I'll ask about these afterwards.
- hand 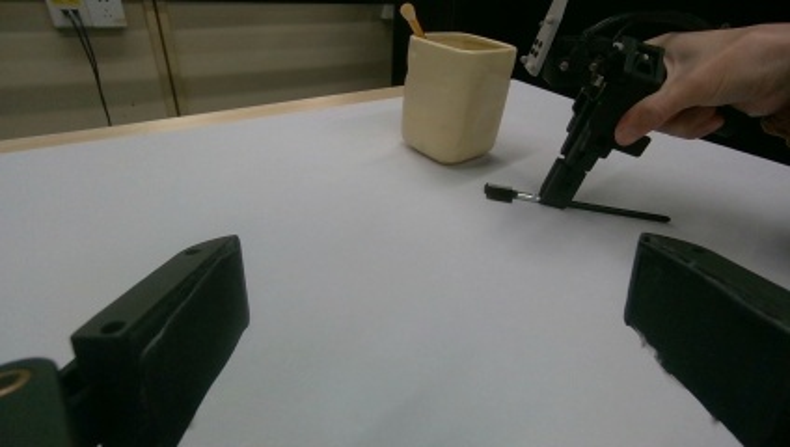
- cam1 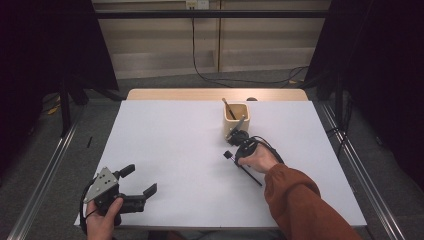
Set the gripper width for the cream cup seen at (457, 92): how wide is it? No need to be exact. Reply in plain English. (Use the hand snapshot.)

The real width of the cream cup seen at (457, 92) is roughly 10 cm.

